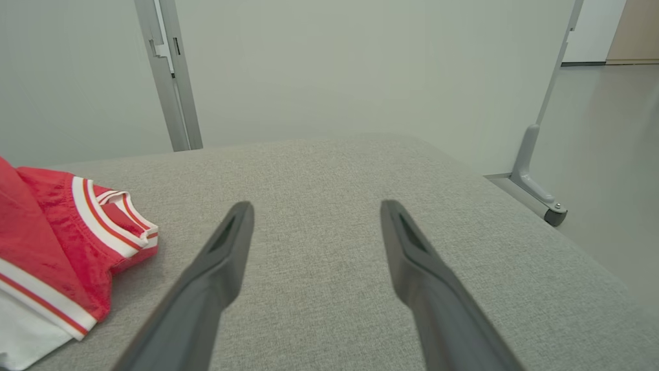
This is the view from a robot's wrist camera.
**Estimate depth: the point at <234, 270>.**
85 millimeters from the camera.

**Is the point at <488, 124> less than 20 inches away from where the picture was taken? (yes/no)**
no

